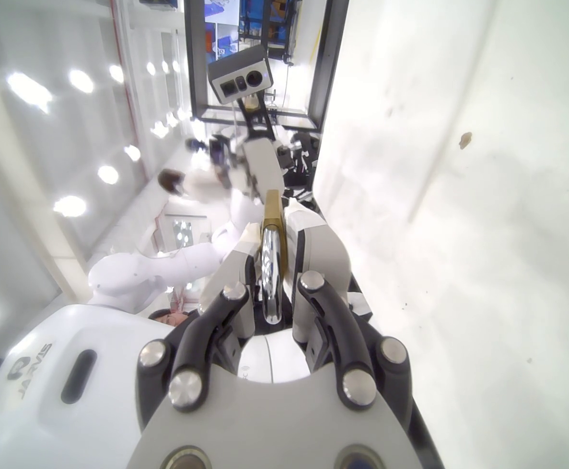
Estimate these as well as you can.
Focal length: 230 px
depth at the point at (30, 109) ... 8 ft.
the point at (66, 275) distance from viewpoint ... 11 ft.
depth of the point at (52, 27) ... 8 ft.
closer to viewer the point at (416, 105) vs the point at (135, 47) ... The point at (416, 105).
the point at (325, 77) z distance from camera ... 4 ft.
